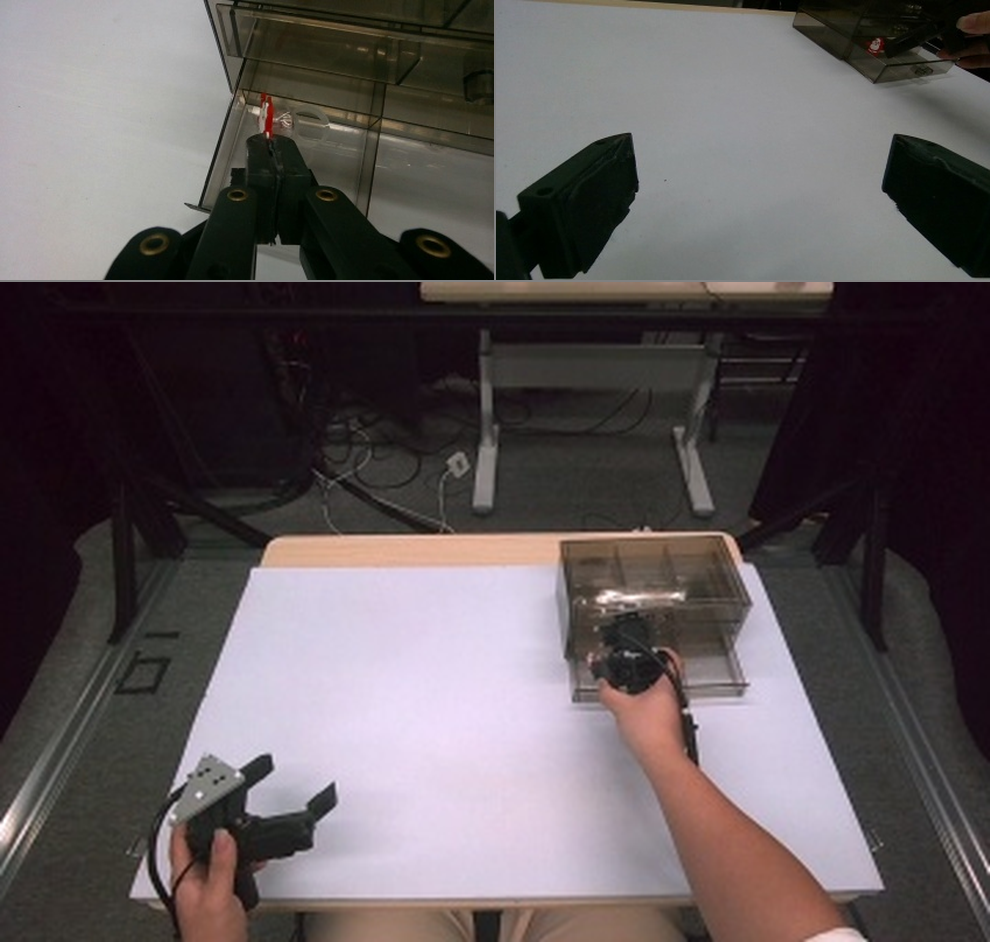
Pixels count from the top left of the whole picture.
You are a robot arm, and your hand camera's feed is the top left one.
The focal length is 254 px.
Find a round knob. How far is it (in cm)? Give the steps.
Position in the image: (480, 84)
Endpoints: (478, 70), (478, 103)
Size in the image = 103 - 70 = 33 px
Physical size ~ 1.1 cm
Depth = focal length * physical size / size in the image = 254 * 1.1 / 33 = 8.5 cm
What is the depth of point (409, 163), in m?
0.134
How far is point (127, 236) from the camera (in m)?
0.138
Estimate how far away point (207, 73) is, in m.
0.167
